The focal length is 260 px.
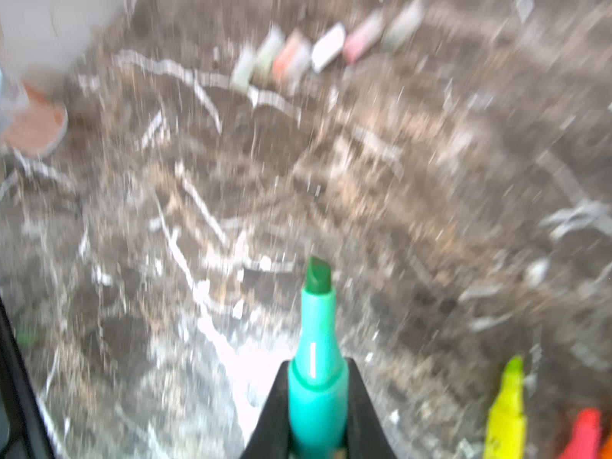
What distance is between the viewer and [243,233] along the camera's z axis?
0.224 metres

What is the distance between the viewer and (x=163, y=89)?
311 mm

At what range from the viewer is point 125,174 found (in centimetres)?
29.2

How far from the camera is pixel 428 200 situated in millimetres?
182

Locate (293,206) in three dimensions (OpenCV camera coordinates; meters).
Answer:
(-0.010, -0.018, 0.216)

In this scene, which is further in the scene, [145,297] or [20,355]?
[20,355]

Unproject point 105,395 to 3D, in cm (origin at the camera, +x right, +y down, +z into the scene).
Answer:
(-17.0, 13.1, 22.7)

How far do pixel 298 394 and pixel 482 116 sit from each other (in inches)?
8.54

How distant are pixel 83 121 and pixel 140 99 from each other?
0.092m

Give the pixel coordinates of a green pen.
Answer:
[317,381]

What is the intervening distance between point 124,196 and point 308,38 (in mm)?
247

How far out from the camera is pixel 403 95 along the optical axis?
0.691 feet

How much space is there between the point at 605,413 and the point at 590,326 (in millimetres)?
40

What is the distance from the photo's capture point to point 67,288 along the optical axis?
0.274 m

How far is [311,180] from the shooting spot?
217 mm

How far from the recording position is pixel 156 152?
11.26 inches

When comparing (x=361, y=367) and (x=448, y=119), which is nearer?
(x=361, y=367)

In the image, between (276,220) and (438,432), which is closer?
(438,432)
